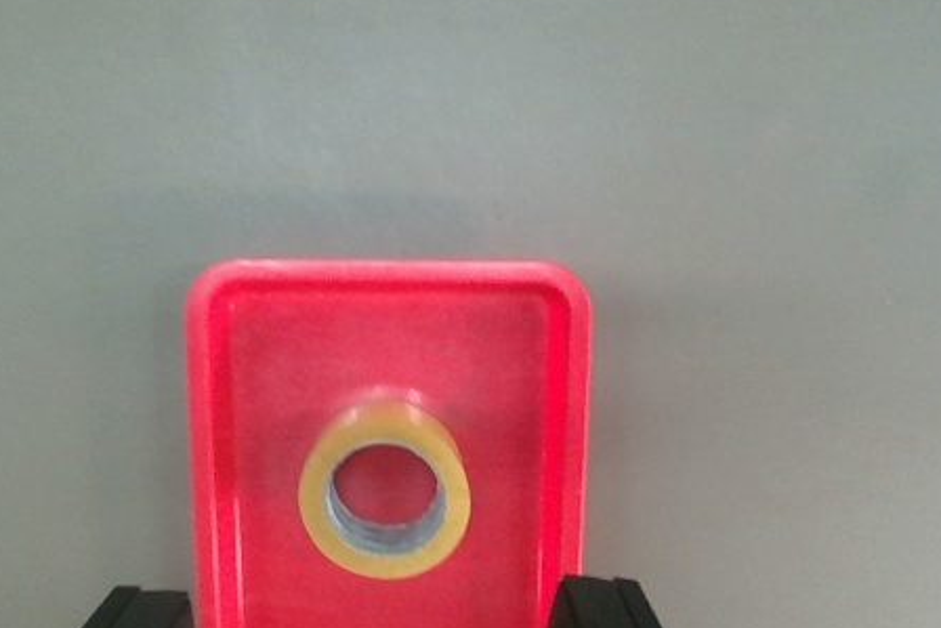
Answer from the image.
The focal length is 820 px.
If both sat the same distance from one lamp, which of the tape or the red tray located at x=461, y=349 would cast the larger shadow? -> the red tray
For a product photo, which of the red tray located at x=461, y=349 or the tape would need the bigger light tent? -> the red tray
